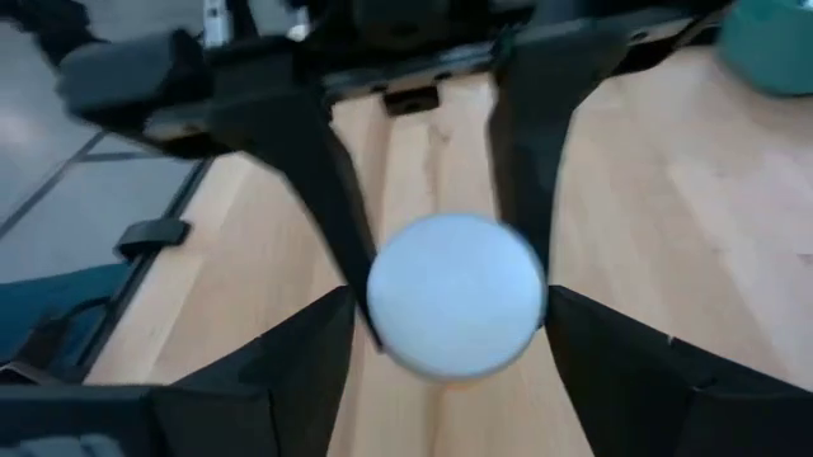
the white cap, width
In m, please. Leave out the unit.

0.045

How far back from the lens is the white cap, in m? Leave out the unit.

0.105

